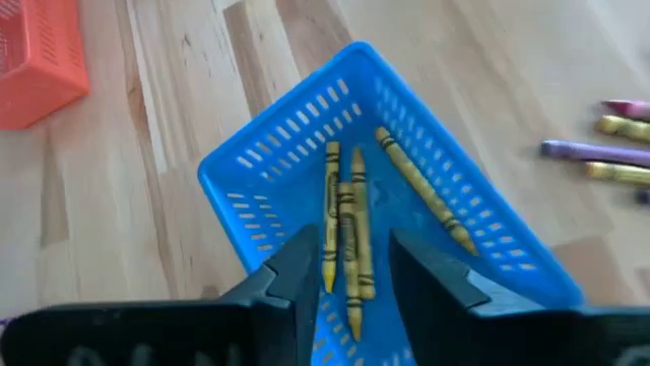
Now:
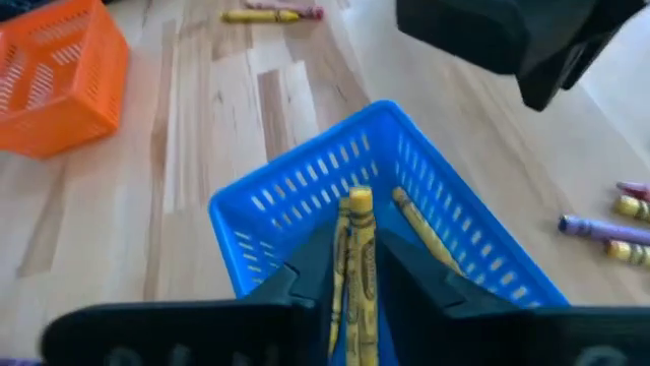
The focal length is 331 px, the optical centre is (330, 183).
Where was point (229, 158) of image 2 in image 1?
[210, 109]
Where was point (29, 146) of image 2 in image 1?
[6, 120]
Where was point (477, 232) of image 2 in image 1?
[457, 173]
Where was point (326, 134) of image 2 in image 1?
[303, 85]
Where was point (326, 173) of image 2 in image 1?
[308, 122]
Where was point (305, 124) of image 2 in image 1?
[281, 64]
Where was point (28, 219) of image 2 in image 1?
[32, 192]
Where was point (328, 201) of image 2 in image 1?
[315, 148]
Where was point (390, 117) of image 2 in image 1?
[366, 59]
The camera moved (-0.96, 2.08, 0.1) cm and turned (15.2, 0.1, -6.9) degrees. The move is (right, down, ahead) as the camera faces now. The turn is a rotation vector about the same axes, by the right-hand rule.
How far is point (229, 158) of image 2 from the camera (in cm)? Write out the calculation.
In image 1: (210, 109)
Lens distortion: small
Corrected for the turn = (210, 109) rotated by (-15.2, -0.1, 6.9) degrees = (217, 184)
Parallax in y = 184 - 158 = 26 px
Pixels from centre = 184 - 183 = 1 px
Depth = (focal length * move down - pixels from centre * move ahead) / parallax = (331 * 2.08 - 1 * 0.1) / 26 = (688.48 - 0.1) / 26 = 688.38 / 26 = 26.5 cm
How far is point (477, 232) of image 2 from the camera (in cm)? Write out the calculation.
In image 1: (457, 173)
Lens distortion: small
Corrected for the turn = (457, 173) rotated by (-15.2, -0.1, 6.9) degrees = (456, 278)
Parallax in y = 278 - 232 = 46 px
Pixels from centre = 278 - 183 = 95 px
Depth = (focal length * move down - pixels from centre * move ahead) / parallax = (331 * 2.08 - 95 * 0.1) / 46 = (688.48 - 9.5) / 46 = 678.98 / 46 = 14.8 cm
